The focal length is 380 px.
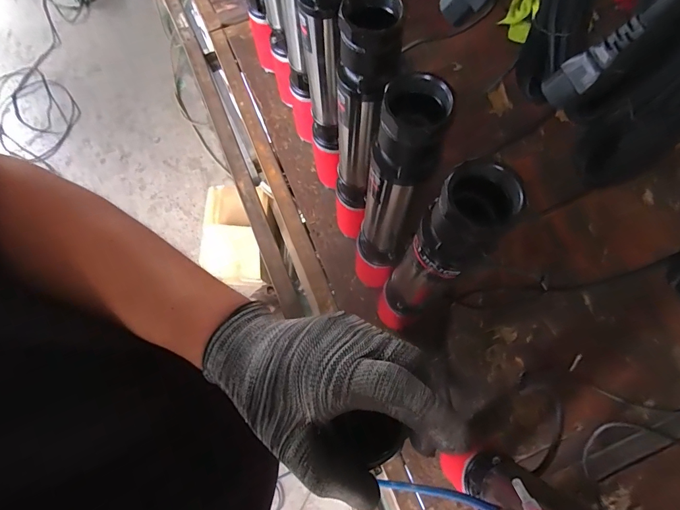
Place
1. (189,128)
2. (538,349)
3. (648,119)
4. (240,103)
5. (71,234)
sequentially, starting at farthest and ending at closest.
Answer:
(189,128) → (240,103) → (538,349) → (648,119) → (71,234)

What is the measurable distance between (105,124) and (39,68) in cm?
40.6

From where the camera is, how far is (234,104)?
1.554 m

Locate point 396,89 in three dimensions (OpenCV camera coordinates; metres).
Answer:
(0.044, -0.128, 0.292)

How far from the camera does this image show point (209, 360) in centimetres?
25.7

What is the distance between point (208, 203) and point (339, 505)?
1.155 m

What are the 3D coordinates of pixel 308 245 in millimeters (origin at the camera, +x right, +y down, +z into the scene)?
(-62, -19, 731)

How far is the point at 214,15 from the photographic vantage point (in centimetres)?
88.3

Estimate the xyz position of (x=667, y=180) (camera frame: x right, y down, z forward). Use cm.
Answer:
(65.7, -14.8, 75.1)

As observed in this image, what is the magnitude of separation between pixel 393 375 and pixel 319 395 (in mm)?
43

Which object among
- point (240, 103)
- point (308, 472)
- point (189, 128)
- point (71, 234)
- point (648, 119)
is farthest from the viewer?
point (189, 128)

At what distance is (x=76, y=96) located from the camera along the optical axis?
1.730m

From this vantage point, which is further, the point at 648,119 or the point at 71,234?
the point at 648,119

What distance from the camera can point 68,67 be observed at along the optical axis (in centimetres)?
173.6

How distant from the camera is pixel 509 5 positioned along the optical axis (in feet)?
2.712

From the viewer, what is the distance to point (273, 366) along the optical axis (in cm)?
22.4

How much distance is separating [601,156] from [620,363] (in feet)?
1.502

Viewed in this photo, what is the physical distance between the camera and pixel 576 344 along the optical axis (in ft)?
2.144

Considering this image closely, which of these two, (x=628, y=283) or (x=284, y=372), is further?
(x=628, y=283)

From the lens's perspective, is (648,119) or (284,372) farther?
(648,119)

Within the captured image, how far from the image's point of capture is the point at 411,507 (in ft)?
1.920

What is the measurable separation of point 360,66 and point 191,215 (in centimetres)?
138.2

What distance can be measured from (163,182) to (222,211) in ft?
1.449
